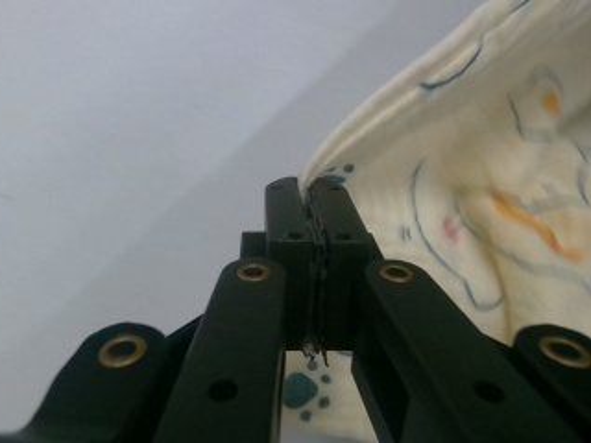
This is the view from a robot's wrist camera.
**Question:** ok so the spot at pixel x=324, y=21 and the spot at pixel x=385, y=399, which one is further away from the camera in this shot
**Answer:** the spot at pixel x=324, y=21

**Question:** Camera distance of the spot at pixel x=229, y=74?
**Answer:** 0.207 m

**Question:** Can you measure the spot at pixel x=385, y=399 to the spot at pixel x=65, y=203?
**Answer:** 0.150 m

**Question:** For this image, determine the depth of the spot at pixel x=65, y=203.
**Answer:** 0.162 m

